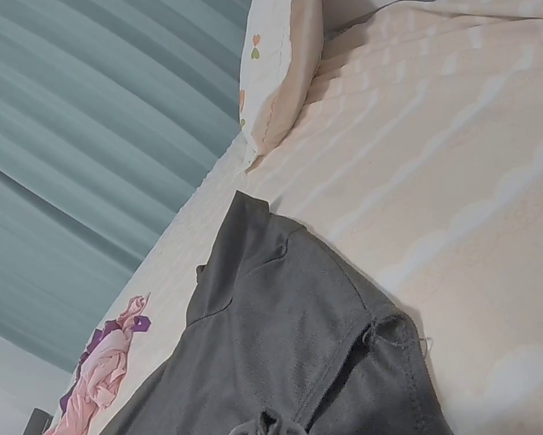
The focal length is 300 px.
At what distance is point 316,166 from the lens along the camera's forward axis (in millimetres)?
335

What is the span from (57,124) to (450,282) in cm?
182.5

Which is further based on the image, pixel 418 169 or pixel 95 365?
pixel 95 365

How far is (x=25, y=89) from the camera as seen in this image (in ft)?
4.18

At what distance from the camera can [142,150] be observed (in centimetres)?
148.7

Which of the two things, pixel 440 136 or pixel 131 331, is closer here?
pixel 440 136

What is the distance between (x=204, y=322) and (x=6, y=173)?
1.93 meters

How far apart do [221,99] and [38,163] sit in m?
1.09

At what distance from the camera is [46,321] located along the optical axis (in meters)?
1.88

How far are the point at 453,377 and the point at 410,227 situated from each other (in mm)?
92

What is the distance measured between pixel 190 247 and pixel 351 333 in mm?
513

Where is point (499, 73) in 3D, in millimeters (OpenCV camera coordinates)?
(165, -111, 184)

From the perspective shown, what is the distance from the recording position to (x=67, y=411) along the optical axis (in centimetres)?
46.0

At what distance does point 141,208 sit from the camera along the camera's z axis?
5.247 ft

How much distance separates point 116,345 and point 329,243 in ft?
1.73

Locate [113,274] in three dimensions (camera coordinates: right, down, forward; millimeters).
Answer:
(-1005, 339, 1750)

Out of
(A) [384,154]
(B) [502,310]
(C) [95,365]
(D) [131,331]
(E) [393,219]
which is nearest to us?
(B) [502,310]

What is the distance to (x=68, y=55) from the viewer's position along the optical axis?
1.25 meters

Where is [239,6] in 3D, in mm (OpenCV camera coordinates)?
(-137, -981, 1273)

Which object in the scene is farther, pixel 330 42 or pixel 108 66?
pixel 108 66

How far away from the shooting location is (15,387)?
70.59 inches

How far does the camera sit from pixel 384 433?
9.3 cm

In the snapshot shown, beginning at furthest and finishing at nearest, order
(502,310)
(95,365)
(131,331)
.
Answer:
(131,331), (95,365), (502,310)
